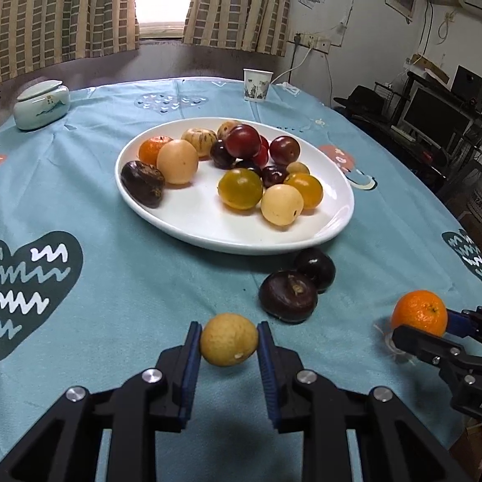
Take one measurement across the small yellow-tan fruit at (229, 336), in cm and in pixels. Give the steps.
True size ≈ 2.6 cm
Edges: (229, 312), (229, 366)
Apparent size = 366 - 312 = 54 px
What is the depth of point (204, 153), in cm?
28.3
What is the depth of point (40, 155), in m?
0.288
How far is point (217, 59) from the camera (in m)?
0.922
